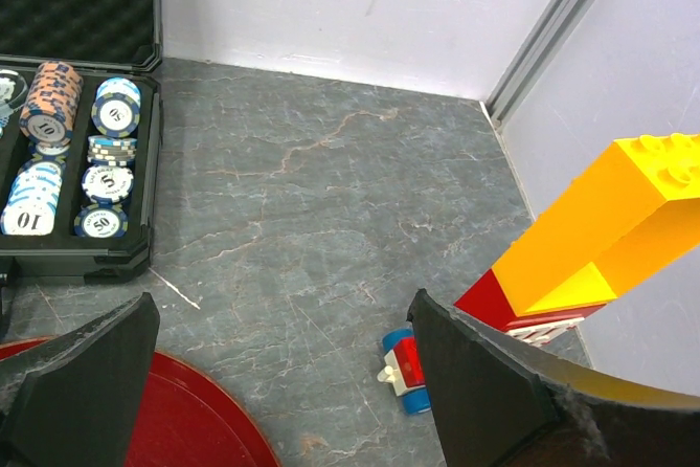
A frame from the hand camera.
Turned upside down, would this picture show the red-yellow block tower @ (647, 204) on the gripper's left?
=> yes
Does a leftward nudge carry the red-yellow block tower @ (647, 204) toward the centre or away from the centre of the image?
=> toward the centre
